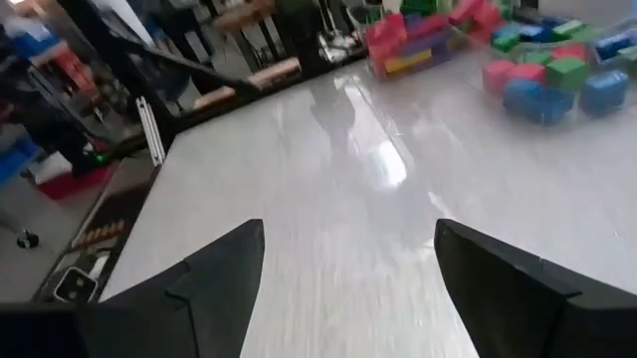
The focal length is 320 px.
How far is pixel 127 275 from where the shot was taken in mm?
443

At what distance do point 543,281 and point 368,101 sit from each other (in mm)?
510

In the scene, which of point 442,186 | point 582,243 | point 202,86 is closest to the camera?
point 582,243

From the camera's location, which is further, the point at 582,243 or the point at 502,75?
the point at 502,75

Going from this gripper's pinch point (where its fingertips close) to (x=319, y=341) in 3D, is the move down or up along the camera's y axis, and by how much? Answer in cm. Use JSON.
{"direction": "down", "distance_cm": 12.6}

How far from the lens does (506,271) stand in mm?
71

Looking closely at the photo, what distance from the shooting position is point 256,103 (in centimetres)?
72.3

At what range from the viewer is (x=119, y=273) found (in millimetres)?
452

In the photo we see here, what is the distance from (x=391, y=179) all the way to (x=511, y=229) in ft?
0.464

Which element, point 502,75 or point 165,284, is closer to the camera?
point 165,284

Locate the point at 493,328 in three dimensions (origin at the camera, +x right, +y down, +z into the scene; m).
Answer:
(0.042, 0.036, 0.076)

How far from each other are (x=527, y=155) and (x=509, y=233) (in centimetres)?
10.7

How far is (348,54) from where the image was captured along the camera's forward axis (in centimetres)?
71.2

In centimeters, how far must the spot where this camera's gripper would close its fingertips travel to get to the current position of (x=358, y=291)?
21.6

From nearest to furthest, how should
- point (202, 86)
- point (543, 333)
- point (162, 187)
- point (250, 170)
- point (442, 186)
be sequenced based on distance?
point (543, 333) → point (442, 186) → point (250, 170) → point (162, 187) → point (202, 86)

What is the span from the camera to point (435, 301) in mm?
273

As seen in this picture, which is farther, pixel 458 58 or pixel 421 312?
pixel 458 58

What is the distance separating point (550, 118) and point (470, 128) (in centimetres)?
8.5

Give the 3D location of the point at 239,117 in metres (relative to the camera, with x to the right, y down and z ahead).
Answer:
(-0.171, -0.133, 0.696)

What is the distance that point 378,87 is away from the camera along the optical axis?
57.5cm

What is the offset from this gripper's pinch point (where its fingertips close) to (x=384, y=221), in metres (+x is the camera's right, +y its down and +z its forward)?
(0.063, 0.028, 0.245)

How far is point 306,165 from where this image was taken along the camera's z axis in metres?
0.478

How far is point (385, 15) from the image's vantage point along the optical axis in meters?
0.578

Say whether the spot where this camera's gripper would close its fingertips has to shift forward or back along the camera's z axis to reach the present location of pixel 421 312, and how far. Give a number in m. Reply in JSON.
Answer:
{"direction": "forward", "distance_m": 0.161}

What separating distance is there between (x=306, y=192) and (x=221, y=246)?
354 mm

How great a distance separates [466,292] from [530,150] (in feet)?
1.100

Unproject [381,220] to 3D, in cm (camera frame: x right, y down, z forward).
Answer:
(7.1, 4.6, 35.6)
